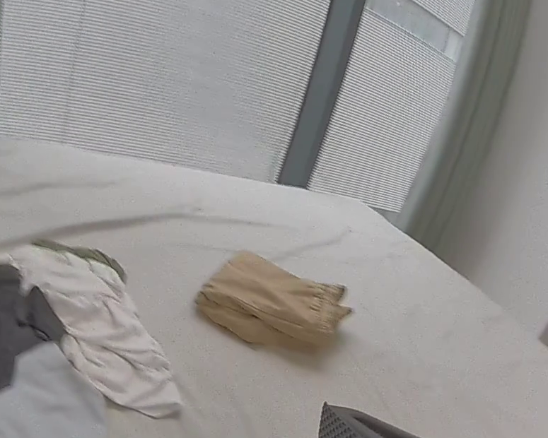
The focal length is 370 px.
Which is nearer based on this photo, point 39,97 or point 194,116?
point 39,97

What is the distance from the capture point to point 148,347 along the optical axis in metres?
0.447

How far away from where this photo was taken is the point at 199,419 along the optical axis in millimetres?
406

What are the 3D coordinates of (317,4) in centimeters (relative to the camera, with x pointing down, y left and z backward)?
(-95.2, -24.8, -157.8)

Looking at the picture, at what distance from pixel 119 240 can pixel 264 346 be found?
1.182 ft

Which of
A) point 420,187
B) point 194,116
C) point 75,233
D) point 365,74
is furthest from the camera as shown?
point 420,187

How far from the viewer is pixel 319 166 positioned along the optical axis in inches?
71.58

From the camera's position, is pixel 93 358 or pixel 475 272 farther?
pixel 475 272

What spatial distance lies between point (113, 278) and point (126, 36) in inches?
43.54

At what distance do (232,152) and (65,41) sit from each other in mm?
852

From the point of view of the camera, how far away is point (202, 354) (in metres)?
0.514

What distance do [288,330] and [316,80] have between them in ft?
4.502

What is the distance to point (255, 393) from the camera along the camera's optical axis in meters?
0.488

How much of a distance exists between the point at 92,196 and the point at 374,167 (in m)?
1.514

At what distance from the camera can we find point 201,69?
143.9 centimetres

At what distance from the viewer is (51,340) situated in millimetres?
368

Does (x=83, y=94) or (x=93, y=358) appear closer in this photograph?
(x=93, y=358)

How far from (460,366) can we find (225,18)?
4.634 feet

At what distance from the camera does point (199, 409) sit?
1.388ft

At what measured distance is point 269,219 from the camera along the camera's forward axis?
115.0 centimetres

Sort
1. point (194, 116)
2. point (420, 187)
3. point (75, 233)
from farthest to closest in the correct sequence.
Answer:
point (420, 187)
point (194, 116)
point (75, 233)

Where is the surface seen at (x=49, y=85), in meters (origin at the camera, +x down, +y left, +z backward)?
(-0.526, 0.808, -1.155)

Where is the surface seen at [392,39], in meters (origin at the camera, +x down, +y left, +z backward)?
(-0.844, -0.610, -1.726)
